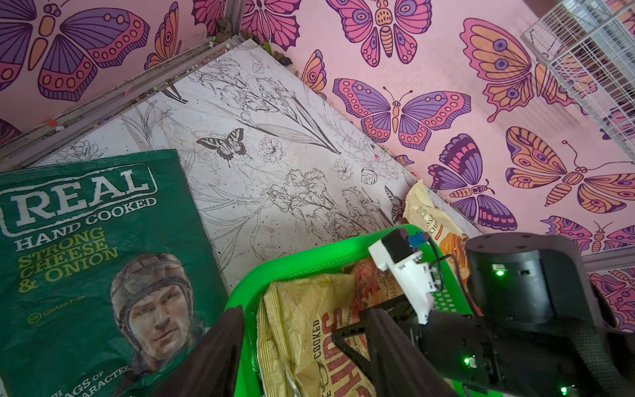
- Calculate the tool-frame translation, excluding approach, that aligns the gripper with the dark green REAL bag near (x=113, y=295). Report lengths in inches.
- left by 7.9 inches, down by 4.1 inches
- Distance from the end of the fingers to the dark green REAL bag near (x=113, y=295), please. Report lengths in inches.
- 9.8 inches
